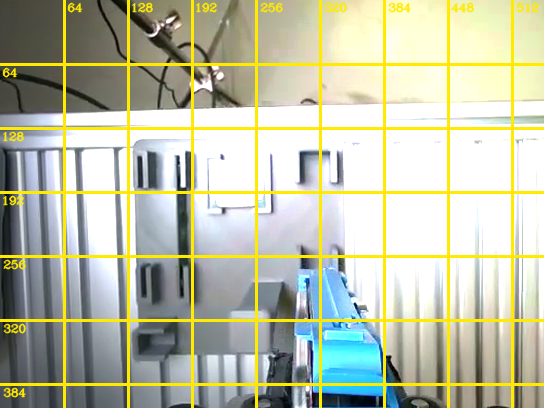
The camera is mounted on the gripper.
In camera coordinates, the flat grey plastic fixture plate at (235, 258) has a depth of 42 centimeters.
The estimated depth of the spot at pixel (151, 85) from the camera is 130 centimeters.
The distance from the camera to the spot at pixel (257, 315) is 29 centimeters.
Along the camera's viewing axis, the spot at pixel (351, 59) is 125 centimeters out.
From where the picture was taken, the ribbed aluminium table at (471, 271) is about 41 centimeters away.
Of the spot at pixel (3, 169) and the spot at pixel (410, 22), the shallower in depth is the spot at pixel (3, 169).
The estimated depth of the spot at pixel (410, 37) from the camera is 123 centimeters.
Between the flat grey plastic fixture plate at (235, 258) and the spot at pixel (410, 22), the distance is 109 centimeters.
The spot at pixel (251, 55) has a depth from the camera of 127 centimeters.
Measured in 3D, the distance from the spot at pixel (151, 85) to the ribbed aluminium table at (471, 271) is 113 centimeters.
